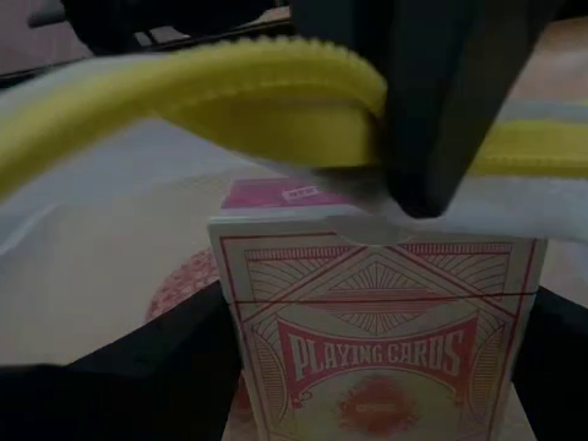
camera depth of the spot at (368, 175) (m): 0.06
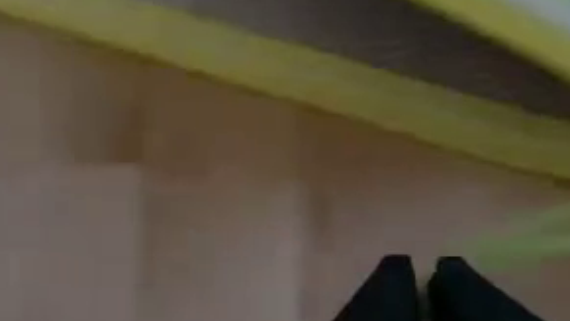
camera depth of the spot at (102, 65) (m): 0.19
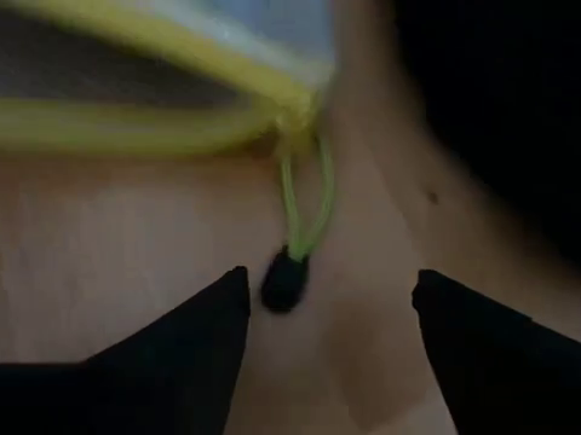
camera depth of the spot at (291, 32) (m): 0.11
